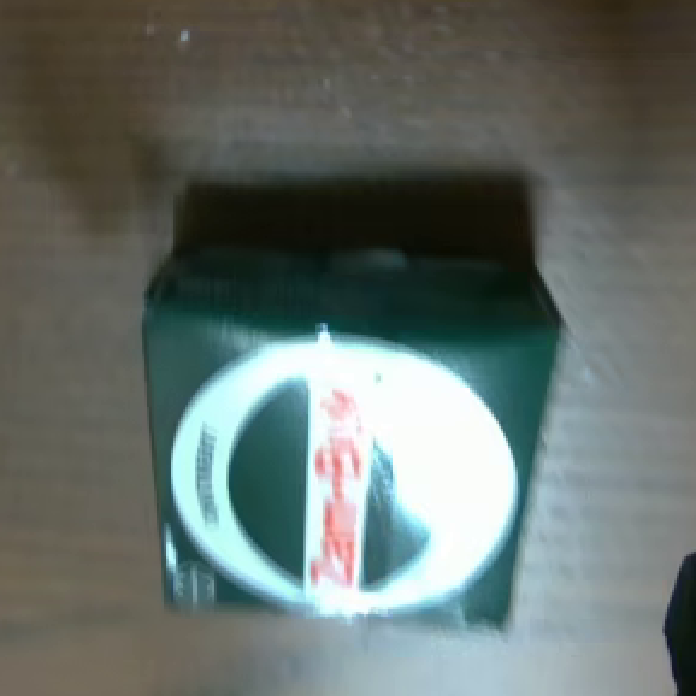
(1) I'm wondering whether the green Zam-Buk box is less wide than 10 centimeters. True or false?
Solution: True.
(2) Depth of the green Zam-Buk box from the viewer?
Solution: 11.5 centimeters.
